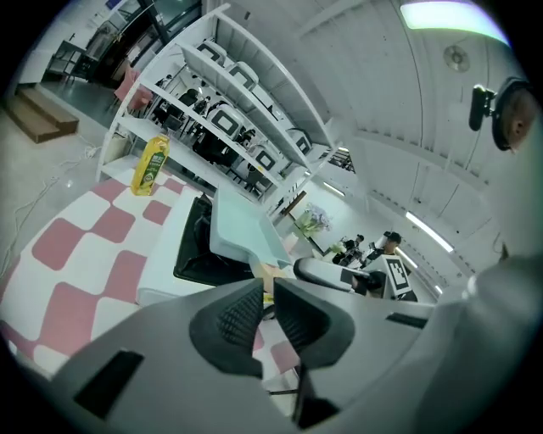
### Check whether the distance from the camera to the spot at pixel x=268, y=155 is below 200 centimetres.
yep

